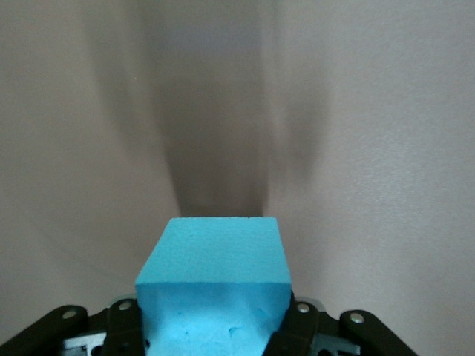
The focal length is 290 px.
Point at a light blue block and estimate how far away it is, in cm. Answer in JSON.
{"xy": [213, 287], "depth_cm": 10.3}
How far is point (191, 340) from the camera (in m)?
0.109
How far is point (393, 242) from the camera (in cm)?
18.5
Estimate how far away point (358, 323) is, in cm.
10.3
